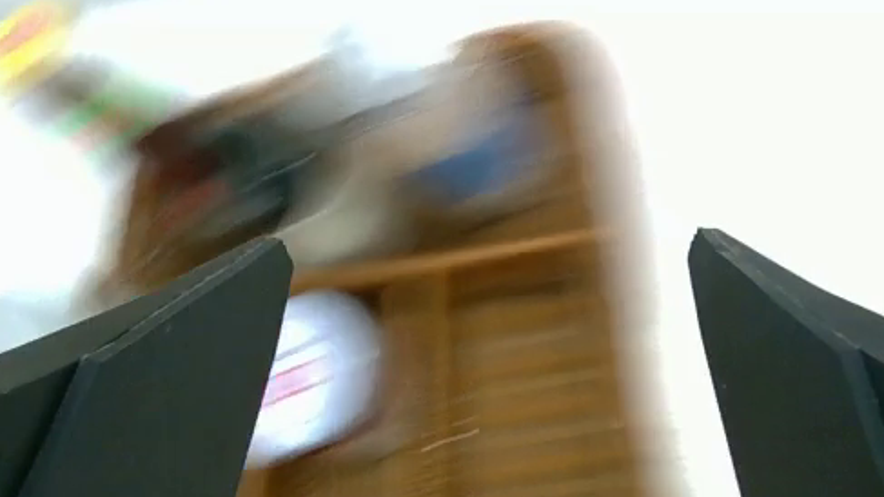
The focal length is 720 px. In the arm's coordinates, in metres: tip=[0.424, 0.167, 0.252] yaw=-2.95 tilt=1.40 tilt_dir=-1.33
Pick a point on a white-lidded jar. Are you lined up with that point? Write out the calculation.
White-lidded jar: pixel (318, 378)
Where the gripper would land if lowered vertically: (620, 399)
Error right in the picture: about -0.113 m
Error up in the picture: about 0.008 m
Picture right, in the arm's axes = (cos(yaw), sin(yaw)) = (cos(-2.95), sin(-2.95)) = (-0.982, -0.190)
Picture up, in the arm's axes = (-sin(yaw), cos(yaw)) = (0.190, -0.982)
Move = error right * picture right + error up * picture up = -0.113 * (-0.982, -0.190) + 0.008 * (0.190, -0.982) = (0.112, 0.014) m
Target = tip + move = (0.424, 0.167) + (0.112, 0.014) = (0.536, 0.181) m
Distance to move = sqrt(0.112^2 + 0.014^2) = 0.113 m
Lined up (within 0.02 m)? 0.113 >= 0.02, so no
